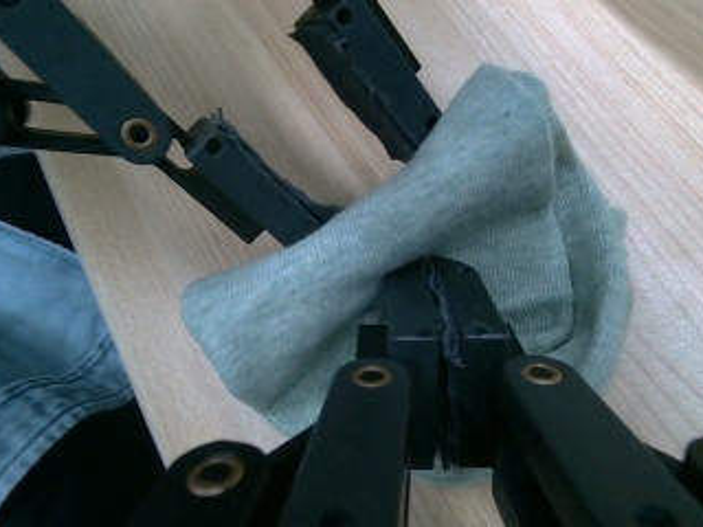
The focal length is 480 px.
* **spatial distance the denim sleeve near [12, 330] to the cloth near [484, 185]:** 25.1 cm
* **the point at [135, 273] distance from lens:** 14.9 cm
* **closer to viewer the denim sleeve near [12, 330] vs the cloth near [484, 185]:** The cloth
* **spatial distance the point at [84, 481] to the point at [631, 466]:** 22.4 cm
